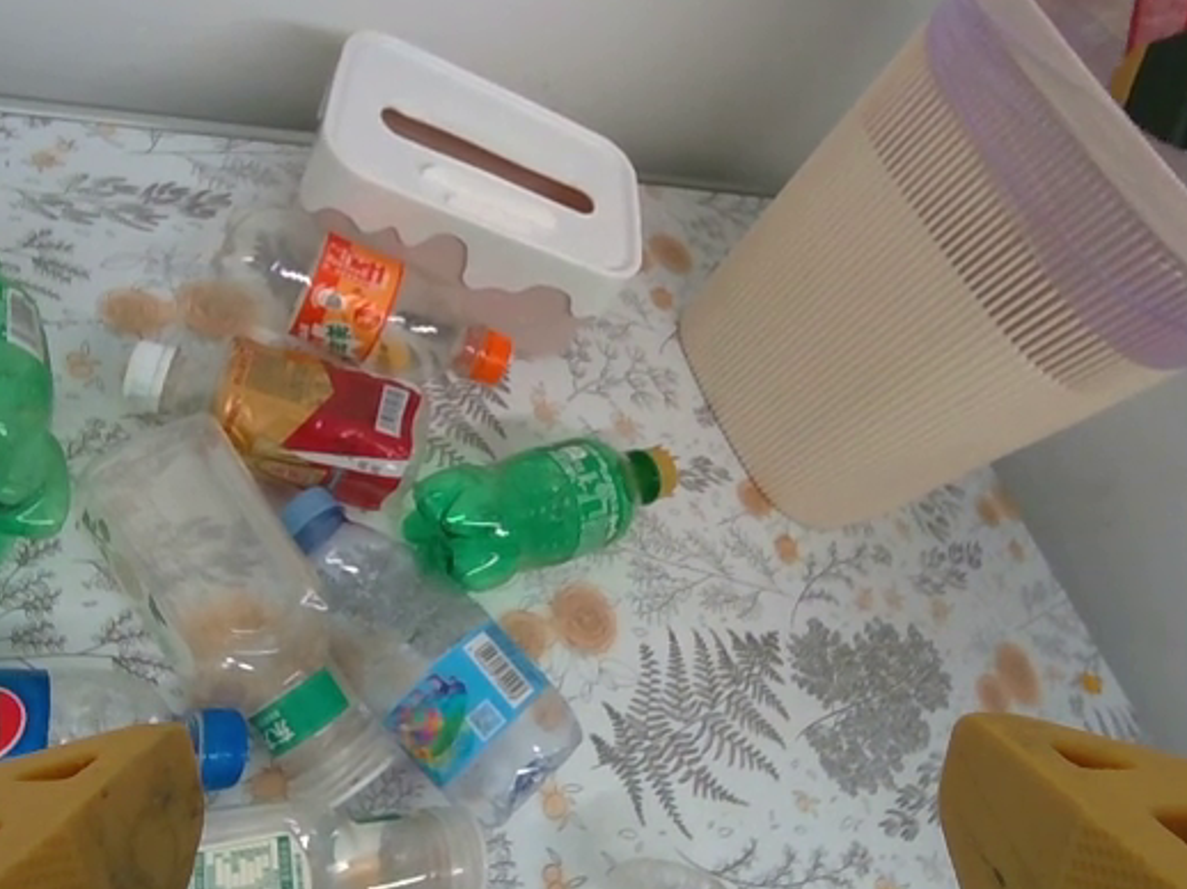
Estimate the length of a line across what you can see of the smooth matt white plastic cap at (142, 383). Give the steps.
Physical size ≈ 3.0 cm
Edges: (135, 407), (156, 342)
Size in pixels = √((156 - 135)² + (407 - 342)²) = 68 px
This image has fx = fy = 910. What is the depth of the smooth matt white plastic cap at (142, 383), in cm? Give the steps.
Depth = focal length × physical size / size in pixels = 910 × 3.0 / 68 = 40.1 cm
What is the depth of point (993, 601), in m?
0.677
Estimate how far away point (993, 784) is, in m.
0.083
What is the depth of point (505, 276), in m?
0.497
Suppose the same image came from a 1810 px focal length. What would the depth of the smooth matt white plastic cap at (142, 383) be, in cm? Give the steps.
Depth = focal length × physical size / size in pixels = 1810 × 3.0 / 68 = 79.9 cm
